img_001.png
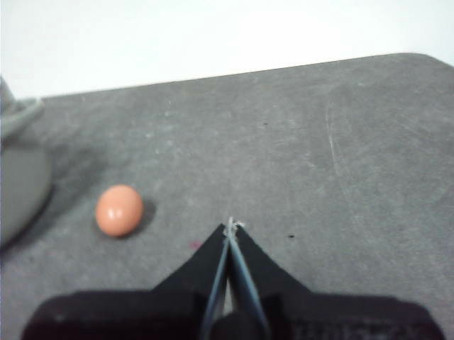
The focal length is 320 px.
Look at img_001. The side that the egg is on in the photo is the left.
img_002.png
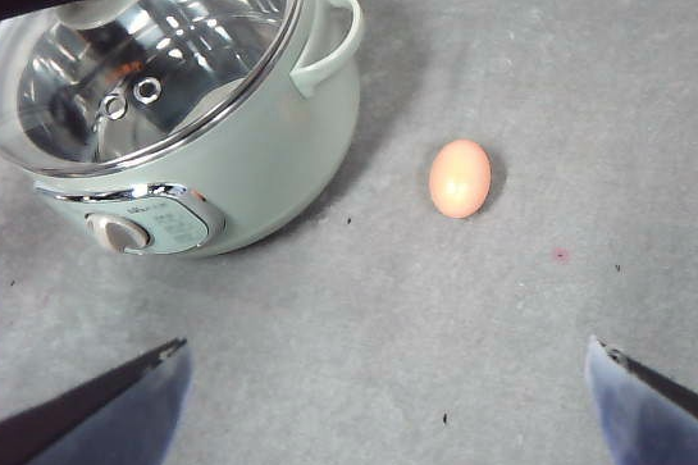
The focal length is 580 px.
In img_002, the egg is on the right.
